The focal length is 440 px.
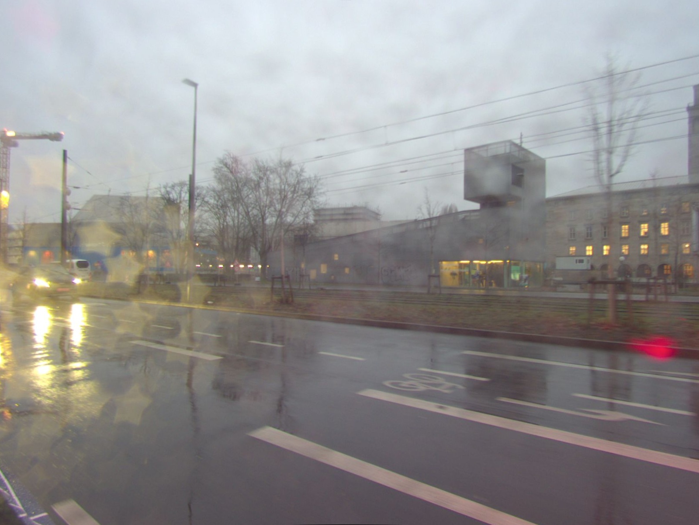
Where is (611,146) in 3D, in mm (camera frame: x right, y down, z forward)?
(5612, -2398, 9313)

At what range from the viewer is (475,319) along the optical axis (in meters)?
11.0

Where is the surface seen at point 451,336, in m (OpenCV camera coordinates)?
(2.16, 1.50, 9.17)

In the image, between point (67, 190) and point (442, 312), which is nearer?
point (442, 312)

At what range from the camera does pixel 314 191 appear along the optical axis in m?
76.3

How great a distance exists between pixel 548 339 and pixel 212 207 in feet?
193

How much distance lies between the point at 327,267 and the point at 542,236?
25.7 m

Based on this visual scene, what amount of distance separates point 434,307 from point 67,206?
29.0 metres

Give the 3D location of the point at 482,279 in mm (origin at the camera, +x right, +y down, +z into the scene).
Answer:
(11122, 1373, 36492)

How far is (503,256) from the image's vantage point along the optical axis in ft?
133

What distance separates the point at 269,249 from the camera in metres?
76.0

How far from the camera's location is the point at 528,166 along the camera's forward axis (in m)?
43.7

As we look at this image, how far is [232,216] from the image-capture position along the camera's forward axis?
2750 inches

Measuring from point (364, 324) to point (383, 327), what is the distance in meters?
0.59

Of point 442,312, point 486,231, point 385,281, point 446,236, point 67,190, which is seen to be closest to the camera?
point 442,312

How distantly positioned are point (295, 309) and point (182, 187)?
6513 cm

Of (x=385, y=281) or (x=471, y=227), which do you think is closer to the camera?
(x=471, y=227)

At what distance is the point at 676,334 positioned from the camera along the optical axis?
802cm

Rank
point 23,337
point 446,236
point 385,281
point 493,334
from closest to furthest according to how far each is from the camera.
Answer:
point 493,334, point 23,337, point 446,236, point 385,281

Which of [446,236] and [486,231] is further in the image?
[446,236]

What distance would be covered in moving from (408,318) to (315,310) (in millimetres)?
3165

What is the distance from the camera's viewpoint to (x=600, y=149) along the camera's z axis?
916cm

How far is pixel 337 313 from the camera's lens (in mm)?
12989
